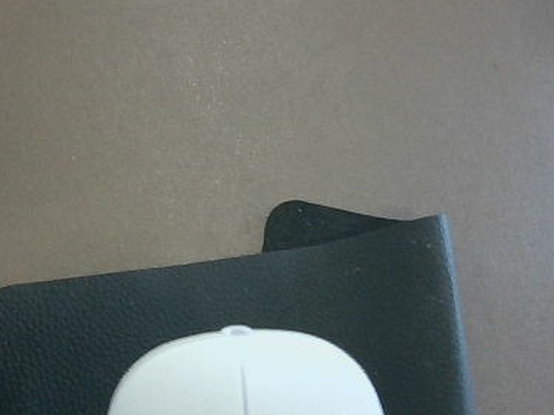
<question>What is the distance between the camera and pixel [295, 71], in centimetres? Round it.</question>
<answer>~25 cm.</answer>
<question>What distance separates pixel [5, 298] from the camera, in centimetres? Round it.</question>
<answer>~19 cm.</answer>
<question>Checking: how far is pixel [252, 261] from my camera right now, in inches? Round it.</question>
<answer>~8 in.</answer>
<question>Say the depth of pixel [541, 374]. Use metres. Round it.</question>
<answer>~0.23 m.</answer>
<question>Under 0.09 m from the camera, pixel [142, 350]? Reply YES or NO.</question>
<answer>NO.</answer>
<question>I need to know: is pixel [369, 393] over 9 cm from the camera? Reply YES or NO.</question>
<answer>YES.</answer>
